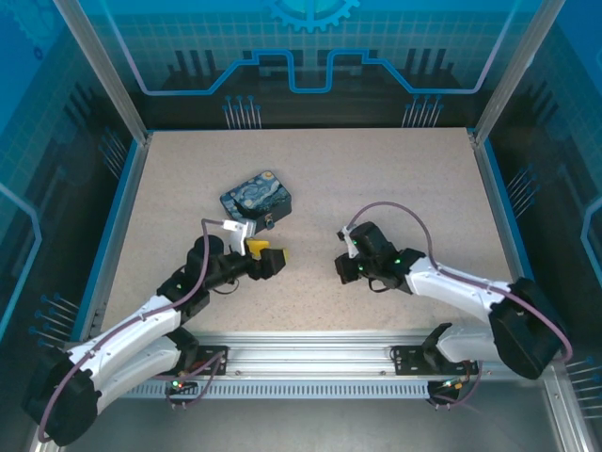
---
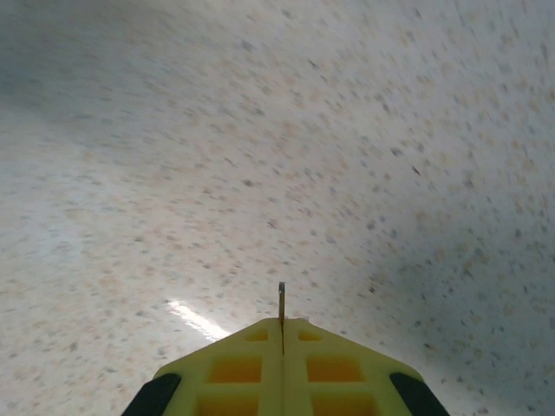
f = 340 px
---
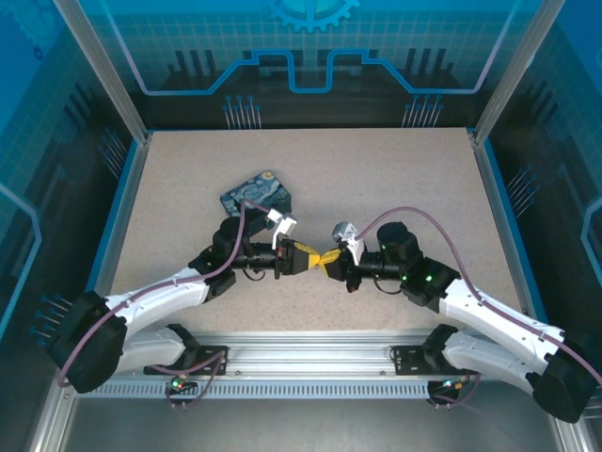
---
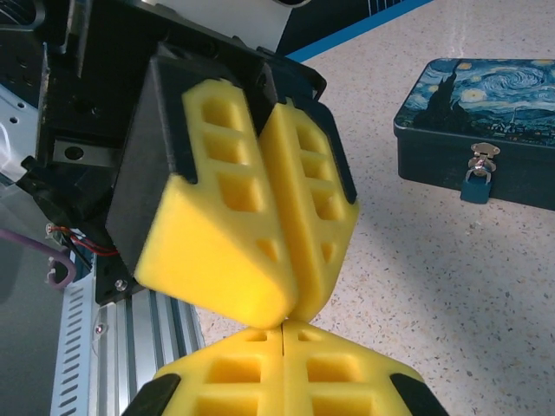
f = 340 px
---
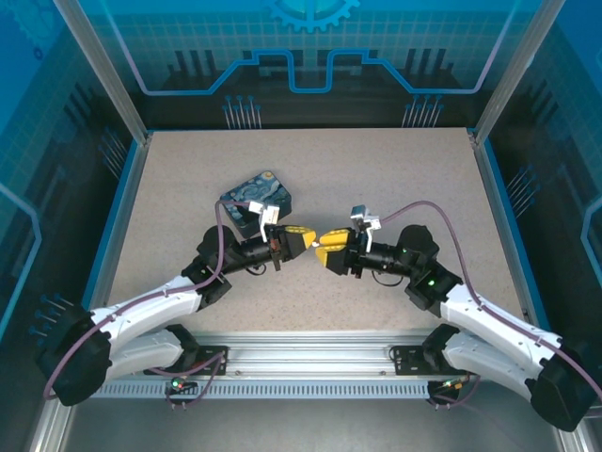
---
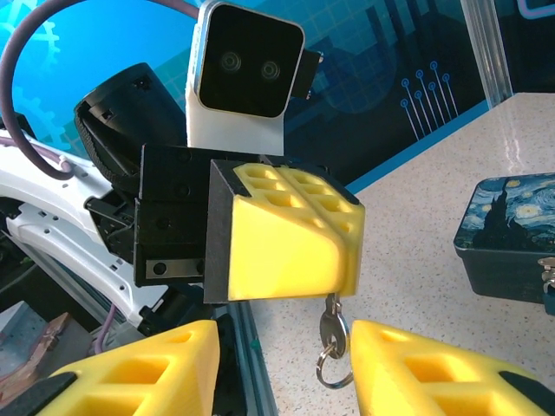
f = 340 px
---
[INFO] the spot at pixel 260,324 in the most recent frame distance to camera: 53.3 cm
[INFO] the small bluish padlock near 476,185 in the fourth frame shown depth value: 32.3 cm
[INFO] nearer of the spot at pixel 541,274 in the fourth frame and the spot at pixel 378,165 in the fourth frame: The spot at pixel 541,274 in the fourth frame
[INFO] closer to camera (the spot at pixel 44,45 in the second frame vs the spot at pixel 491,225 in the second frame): The spot at pixel 491,225 in the second frame
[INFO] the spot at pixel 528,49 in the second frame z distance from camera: 13.8 cm
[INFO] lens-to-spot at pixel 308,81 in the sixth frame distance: 16.3 cm
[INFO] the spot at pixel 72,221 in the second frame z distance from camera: 20.3 cm
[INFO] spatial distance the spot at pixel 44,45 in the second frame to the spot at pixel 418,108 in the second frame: 24.8 cm
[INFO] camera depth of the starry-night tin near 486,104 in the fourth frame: 31.6 cm
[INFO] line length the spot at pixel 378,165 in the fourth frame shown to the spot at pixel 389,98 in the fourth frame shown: 14.2 cm
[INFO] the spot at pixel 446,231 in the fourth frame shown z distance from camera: 32.7 cm
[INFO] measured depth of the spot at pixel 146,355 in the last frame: 7.2 cm
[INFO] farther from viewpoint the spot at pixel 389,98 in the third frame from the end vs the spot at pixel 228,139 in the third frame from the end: The spot at pixel 389,98 in the third frame from the end
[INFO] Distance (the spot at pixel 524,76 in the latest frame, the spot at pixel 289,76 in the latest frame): 81.5 cm
